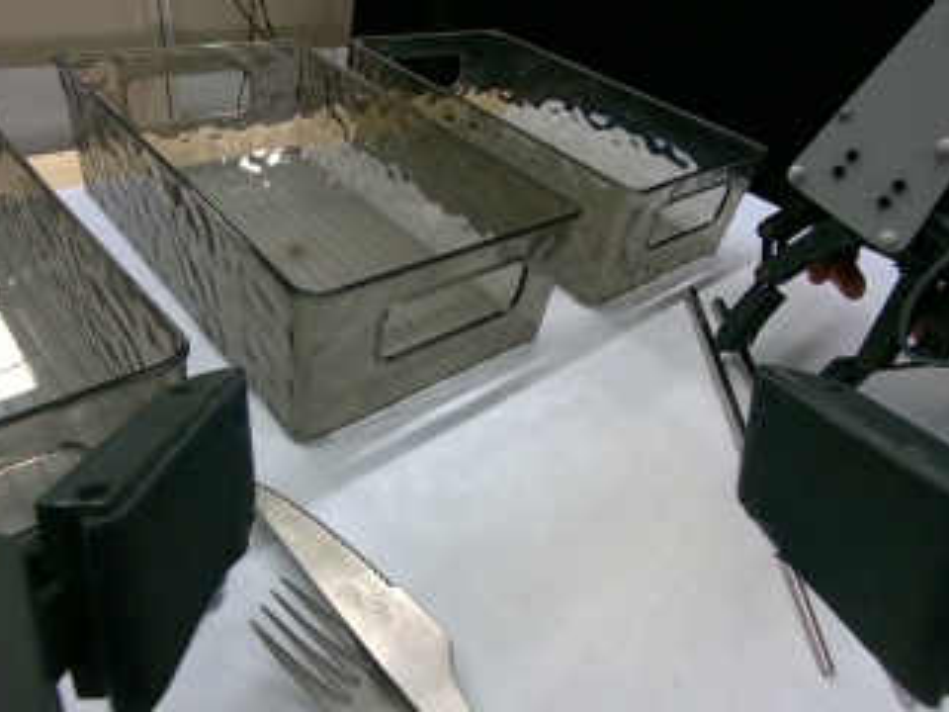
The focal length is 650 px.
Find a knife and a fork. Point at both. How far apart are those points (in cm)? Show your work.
Knife: at (392, 627), depth ≈ 20.1 cm
Fork: at (348, 683), depth ≈ 19.4 cm
Gap in the image plane ≈ 1.9 cm
Depth gap = 20.1 − 19.4 = 0.7 cm
Straight-line distance = √(gap in the image plane² + depth gap²) = √(1.9² + 0.7²) = 2.0 cm
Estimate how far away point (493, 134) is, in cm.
38.5
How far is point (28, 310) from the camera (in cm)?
29.6
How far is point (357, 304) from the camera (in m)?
0.231
